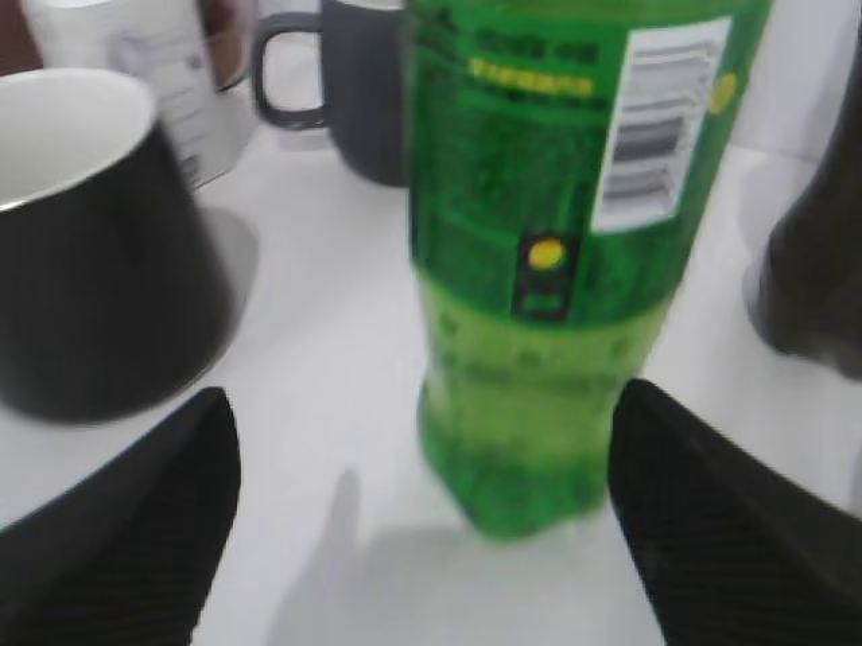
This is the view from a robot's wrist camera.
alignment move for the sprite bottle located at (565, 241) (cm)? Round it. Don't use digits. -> Two centimetres right, four centimetres up
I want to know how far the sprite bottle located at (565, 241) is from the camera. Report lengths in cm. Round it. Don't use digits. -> Eleven centimetres
